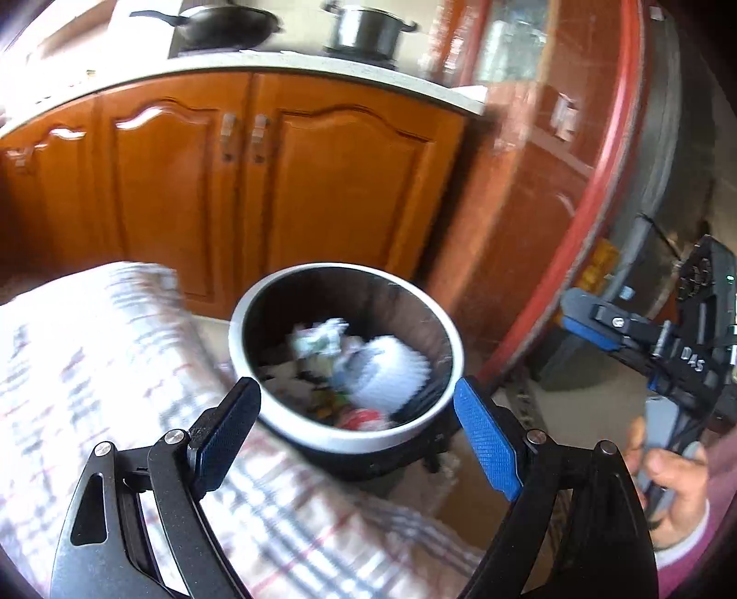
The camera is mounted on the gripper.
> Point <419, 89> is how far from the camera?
I'd estimate 0.430 m.
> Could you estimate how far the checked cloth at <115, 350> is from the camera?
The depth is 0.178 m.
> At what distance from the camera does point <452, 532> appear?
It's 0.156 m away.
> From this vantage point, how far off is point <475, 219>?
Looks like 0.589 m.
